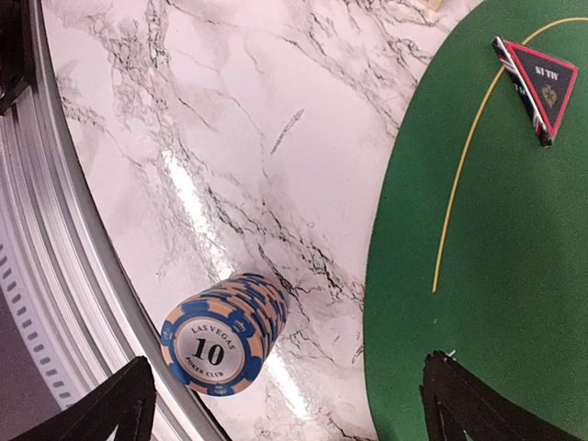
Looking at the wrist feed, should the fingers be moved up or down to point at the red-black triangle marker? Up.
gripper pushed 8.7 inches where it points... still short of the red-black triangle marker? Nope.
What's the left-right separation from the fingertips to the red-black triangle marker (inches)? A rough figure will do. 6 inches right.
